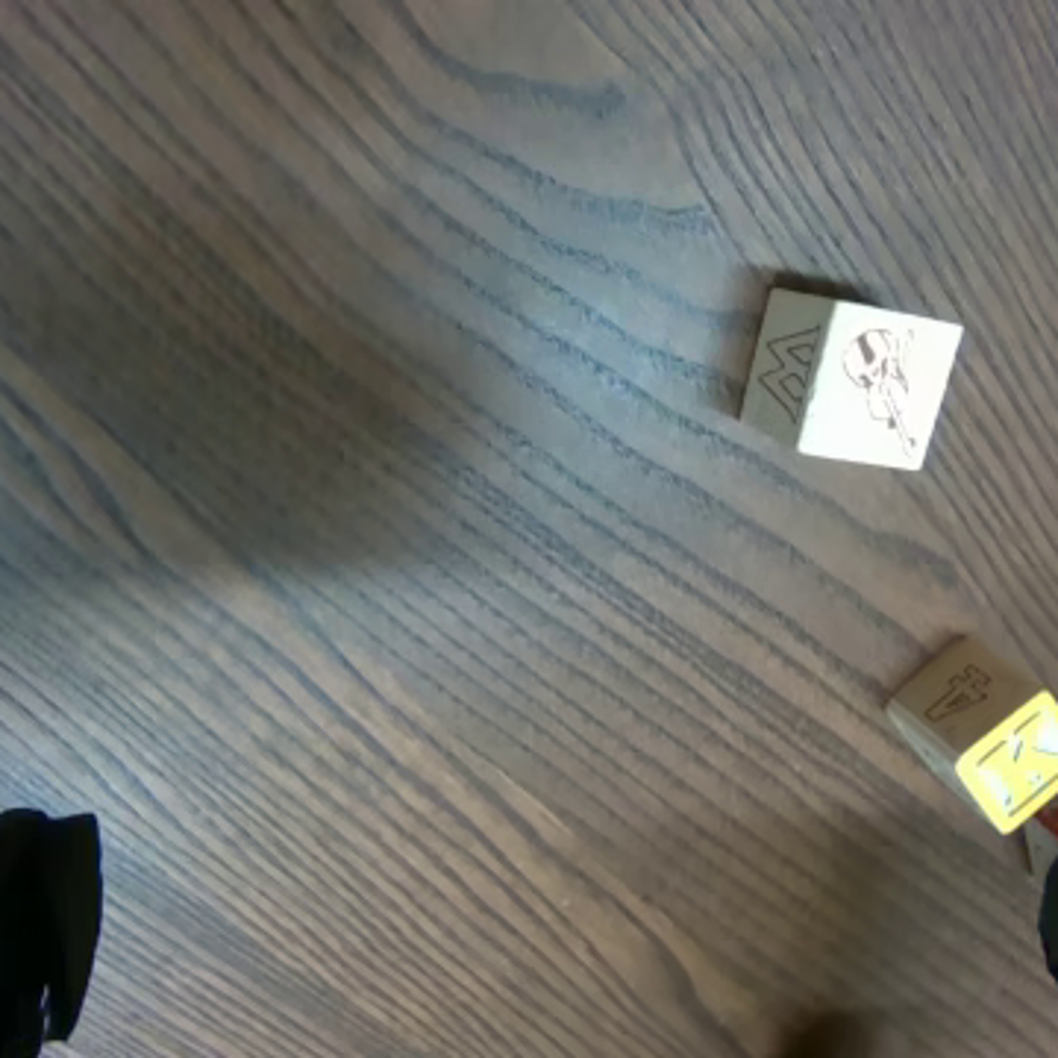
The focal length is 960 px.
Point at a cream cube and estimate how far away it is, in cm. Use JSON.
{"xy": [847, 380], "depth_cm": 19.0}
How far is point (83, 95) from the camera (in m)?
0.170
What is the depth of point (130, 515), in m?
0.195
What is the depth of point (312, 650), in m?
0.213
